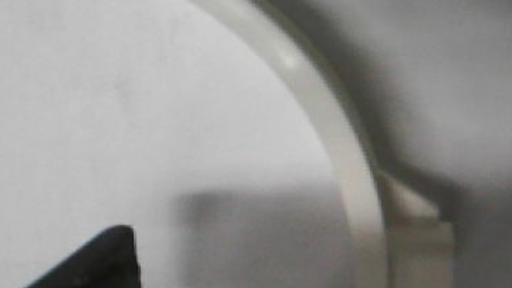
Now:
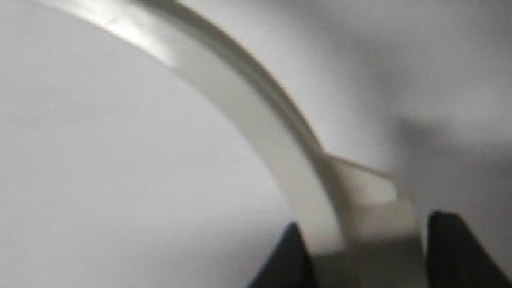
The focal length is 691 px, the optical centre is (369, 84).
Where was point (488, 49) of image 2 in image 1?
out of view
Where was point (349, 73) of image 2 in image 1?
out of view
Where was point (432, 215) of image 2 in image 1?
on the gripper
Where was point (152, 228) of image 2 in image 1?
out of view
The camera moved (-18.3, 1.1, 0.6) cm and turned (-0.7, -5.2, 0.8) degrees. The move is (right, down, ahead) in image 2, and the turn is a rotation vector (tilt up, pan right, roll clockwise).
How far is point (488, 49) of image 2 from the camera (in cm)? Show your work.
Same point in image 1: out of view, so can't triangulate
Depth by eye ≈ 15.0 cm
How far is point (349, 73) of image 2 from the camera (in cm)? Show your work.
Same point in image 1: out of view, so can't triangulate
Depth by eye ≈ 15.3 cm
